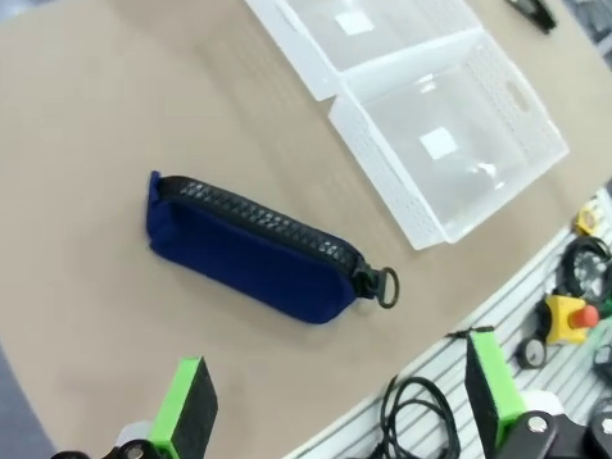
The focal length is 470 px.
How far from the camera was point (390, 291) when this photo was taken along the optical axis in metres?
0.510

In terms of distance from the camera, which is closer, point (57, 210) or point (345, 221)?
point (57, 210)

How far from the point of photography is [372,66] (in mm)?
509

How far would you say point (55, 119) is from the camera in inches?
17.52

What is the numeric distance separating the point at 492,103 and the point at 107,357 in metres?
0.622

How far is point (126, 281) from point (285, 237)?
0.166 m

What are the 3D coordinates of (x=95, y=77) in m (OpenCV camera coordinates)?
(-0.239, -0.174, 0.474)

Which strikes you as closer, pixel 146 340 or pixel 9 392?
pixel 146 340

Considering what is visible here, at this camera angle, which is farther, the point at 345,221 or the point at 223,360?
the point at 345,221

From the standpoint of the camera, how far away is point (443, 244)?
55.4cm

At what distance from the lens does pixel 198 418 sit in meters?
0.121

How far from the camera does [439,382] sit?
64.8 centimetres

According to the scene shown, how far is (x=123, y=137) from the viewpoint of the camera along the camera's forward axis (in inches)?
18.32

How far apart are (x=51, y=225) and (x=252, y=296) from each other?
0.701 feet

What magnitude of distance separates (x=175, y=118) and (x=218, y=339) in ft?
0.797

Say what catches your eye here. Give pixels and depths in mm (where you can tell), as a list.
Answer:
- table (44, 131): 437 mm
- pouch (255, 250)

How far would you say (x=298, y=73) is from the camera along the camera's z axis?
560 millimetres

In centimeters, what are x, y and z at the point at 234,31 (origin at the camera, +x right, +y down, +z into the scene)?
(-9.0, -25.2, 55.1)
